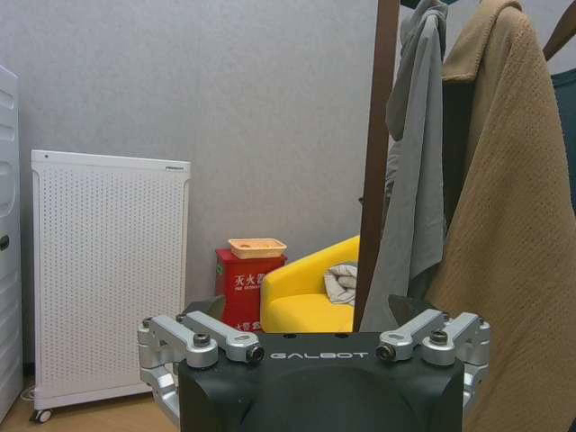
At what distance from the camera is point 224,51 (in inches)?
64.54

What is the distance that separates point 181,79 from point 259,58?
40.1cm

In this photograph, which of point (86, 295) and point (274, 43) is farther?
point (274, 43)

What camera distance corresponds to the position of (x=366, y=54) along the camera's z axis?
6.574 feet

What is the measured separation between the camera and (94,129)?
145.0cm

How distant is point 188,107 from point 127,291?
2.775 feet

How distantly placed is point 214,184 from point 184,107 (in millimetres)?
369

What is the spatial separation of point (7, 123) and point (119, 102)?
1.417ft

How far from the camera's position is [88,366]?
4.106 ft

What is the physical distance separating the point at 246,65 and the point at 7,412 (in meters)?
1.670

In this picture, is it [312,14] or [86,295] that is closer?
[86,295]

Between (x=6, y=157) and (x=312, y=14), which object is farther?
(x=312, y=14)

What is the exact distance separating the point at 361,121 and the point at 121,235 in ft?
4.663

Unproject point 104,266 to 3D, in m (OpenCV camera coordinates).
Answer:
(-0.646, 0.161, 1.227)

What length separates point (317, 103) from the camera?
6.217 feet

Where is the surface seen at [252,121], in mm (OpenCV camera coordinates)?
(-186, -493, 1747)

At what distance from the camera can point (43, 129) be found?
1380 mm

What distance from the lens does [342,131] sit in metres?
1.987

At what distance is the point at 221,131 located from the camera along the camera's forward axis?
5.533 feet

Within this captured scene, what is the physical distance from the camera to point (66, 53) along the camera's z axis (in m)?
1.380

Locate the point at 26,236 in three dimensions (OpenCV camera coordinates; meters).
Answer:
(-0.959, 0.056, 1.274)
